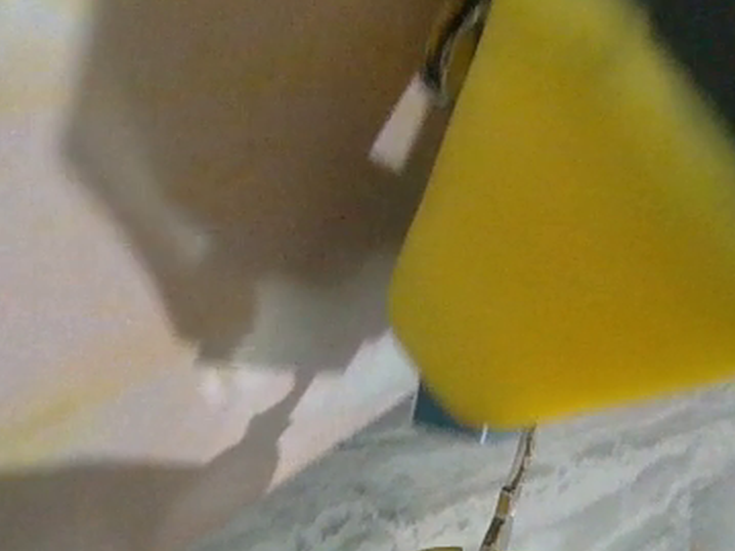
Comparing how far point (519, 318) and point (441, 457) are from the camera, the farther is point (441, 457).
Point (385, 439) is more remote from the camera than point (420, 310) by 9.1 cm.
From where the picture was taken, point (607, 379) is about 6.5 cm away.
